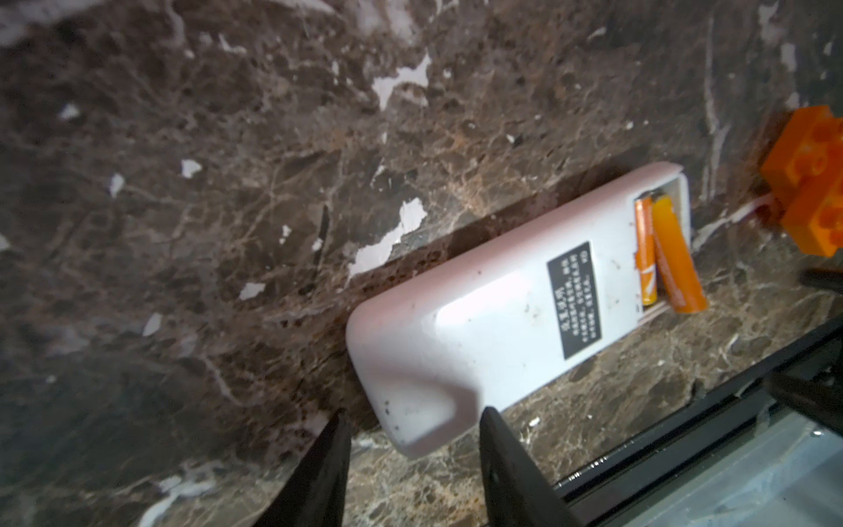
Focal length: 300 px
Does pointing the jaws straight at the remote control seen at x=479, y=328 require an upward or a downward shift in the gripper camera image?
Up
Estimate how far from the lens the remote control is. (Unit: centimetres) Roughly is fine.
9 cm
What's the left-right separation from the fingertips to the remote control (centimetres)? Roughly is fine.
2 cm right
